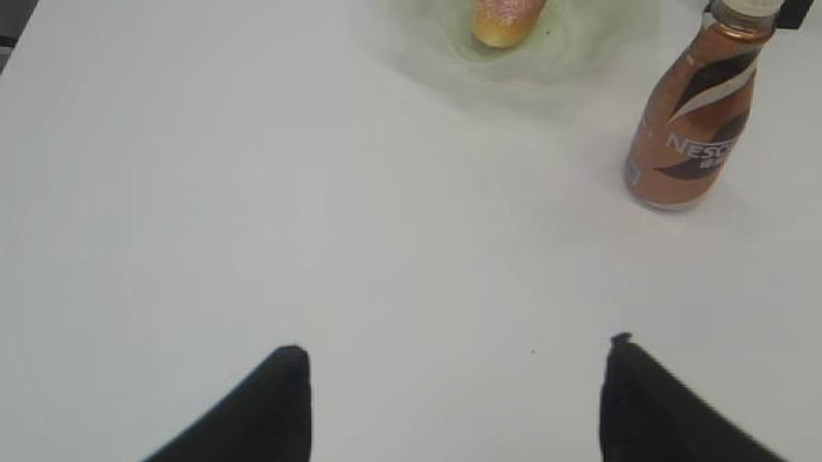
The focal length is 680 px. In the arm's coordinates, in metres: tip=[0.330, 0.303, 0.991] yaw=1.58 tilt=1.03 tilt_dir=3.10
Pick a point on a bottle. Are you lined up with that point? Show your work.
Bottle: at (696, 112)
Going straight down, the gripper lands: below the picture
Offset right in the picture ≈ 0.151 m
Offset up in the picture ≈ 0.236 m
Picture right, in the arm's axes = (cos(yaw), sin(yaw)) = (cos(1.58), sin(1.58)) = (-0.009, 1.000)
Picture up, in the arm's axes = (-sin(yaw), cos(yaw)) = (-1.000, -0.009)
Move = offset right * picture right + offset up * picture up = 0.151 * (-0.009, 1.000) + 0.236 * (-1.000, -0.009) = (-0.237, 0.149) m
Goal = tip + move = (0.330, 0.303) + (-0.237, 0.149) = (0.093, 0.452) m
Distance to move = sqrt((-0.237)^2 + 0.149^2) = 0.280 m
Lined up (within 0.02 m)? 0.280 >= 0.02, so no
